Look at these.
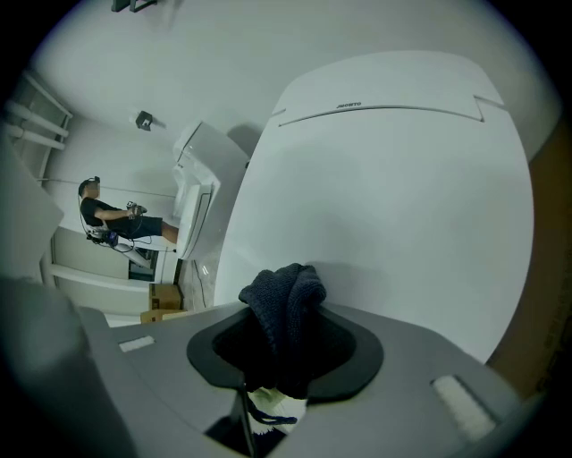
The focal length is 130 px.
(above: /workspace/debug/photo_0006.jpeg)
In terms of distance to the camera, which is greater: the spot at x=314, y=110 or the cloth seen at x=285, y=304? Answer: The spot at x=314, y=110.
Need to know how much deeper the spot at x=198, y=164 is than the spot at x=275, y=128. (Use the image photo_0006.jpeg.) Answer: 318 millimeters.
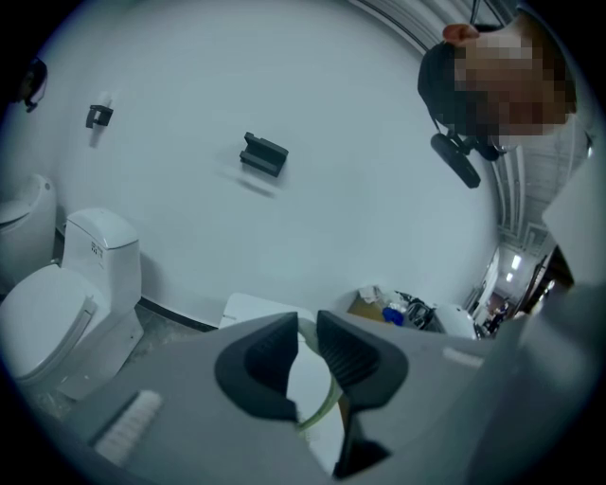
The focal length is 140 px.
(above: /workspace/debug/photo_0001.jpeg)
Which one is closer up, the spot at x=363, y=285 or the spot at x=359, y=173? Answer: The spot at x=359, y=173.
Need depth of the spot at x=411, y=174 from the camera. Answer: 675 millimeters.
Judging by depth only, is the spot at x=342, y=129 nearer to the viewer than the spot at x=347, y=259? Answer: Yes.
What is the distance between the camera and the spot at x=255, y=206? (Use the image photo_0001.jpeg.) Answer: 590 millimeters.
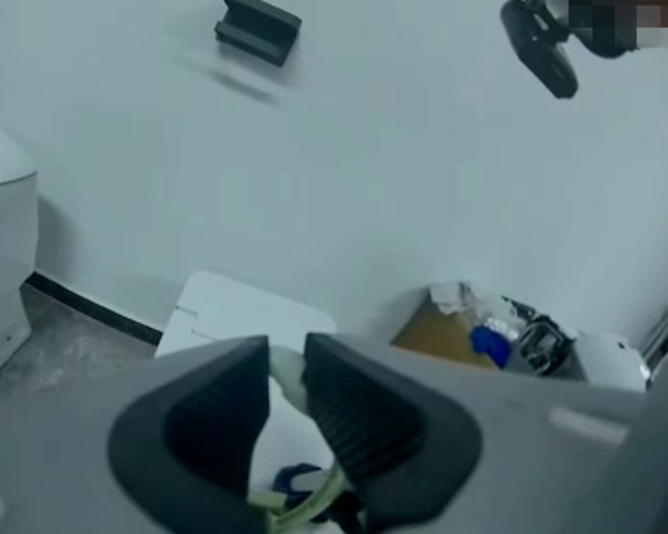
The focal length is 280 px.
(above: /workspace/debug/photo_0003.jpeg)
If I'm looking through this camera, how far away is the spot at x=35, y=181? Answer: 393 millimeters.
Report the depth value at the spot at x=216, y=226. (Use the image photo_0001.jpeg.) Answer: 578 millimeters.
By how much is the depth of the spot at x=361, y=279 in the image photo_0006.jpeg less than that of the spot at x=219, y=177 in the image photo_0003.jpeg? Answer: 529 millimeters.
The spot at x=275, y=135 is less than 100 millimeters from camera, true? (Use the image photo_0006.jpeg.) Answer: No.
